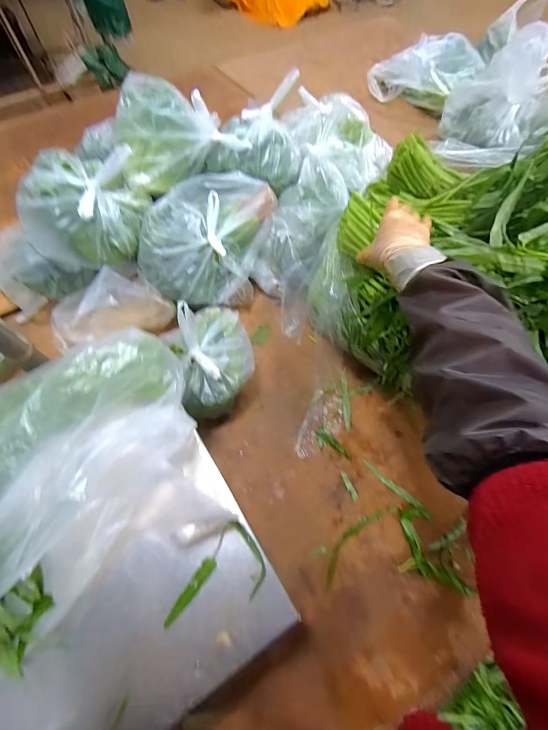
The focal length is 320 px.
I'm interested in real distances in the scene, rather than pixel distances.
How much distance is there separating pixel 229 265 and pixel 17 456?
479mm

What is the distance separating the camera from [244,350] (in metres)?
0.60

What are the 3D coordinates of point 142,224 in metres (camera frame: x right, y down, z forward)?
(-0.267, -0.287, 0.661)

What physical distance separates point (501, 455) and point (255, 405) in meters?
0.46

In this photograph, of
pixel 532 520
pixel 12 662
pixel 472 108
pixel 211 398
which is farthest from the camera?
pixel 472 108

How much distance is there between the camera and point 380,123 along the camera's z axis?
119.7 cm

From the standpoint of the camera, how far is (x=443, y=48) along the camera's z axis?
1118mm

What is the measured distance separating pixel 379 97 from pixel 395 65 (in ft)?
0.31

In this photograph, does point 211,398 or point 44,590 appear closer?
point 44,590

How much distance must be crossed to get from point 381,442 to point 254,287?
1.417 ft

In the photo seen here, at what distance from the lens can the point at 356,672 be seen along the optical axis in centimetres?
43.4

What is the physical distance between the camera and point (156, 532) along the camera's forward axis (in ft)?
1.34

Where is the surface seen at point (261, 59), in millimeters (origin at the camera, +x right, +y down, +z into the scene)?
(-53, -1314, 1392)

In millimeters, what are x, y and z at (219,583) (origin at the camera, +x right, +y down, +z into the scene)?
(-65, 258, 382)

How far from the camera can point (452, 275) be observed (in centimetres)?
31.5

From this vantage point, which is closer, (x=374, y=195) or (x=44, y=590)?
(x=44, y=590)

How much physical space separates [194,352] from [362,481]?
364 mm

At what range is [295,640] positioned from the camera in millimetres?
445

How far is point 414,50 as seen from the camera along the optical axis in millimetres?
1097

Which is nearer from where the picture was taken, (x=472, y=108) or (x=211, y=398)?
(x=211, y=398)

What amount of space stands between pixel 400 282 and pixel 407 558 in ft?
1.36

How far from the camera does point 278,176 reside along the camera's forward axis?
2.389 feet

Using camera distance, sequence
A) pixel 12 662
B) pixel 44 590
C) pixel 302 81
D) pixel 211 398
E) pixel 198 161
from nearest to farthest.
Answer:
pixel 12 662 < pixel 44 590 < pixel 211 398 < pixel 198 161 < pixel 302 81
